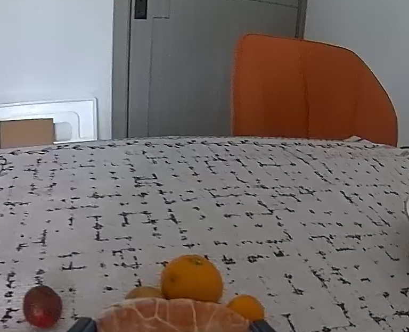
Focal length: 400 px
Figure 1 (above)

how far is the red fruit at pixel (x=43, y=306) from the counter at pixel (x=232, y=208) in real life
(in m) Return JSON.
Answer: {"estimate_m": 0.205}
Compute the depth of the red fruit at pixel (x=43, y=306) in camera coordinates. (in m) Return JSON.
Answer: {"estimate_m": 0.200}
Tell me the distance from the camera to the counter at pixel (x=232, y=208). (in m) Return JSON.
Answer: {"estimate_m": 0.364}
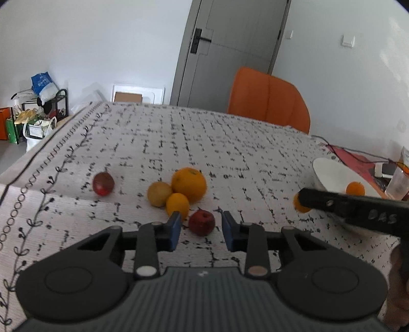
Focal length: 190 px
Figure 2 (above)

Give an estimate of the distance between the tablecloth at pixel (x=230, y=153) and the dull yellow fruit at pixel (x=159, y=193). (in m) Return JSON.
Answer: {"estimate_m": 0.167}
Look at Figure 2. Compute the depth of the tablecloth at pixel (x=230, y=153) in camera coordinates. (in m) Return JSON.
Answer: {"estimate_m": 0.314}
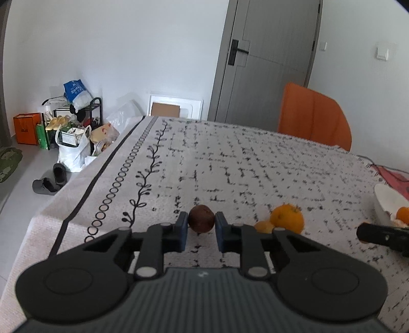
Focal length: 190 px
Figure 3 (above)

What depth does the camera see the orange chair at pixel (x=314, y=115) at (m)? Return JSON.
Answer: {"estimate_m": 0.742}
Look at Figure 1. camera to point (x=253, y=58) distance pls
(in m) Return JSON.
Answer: {"estimate_m": 0.809}
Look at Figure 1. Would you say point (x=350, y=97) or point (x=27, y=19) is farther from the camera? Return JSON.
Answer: {"estimate": "point (x=27, y=19)"}
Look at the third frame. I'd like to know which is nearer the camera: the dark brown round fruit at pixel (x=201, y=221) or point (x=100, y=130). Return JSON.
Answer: {"estimate": "dark brown round fruit at pixel (x=201, y=221)"}
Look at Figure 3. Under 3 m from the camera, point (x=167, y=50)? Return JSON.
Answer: {"estimate": true}
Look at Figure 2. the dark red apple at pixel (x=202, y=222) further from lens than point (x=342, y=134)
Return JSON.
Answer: {"estimate": false}
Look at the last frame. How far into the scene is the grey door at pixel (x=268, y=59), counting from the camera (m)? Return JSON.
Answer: {"estimate_m": 1.377}
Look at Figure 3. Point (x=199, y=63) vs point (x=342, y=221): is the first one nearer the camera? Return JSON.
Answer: {"estimate": false}
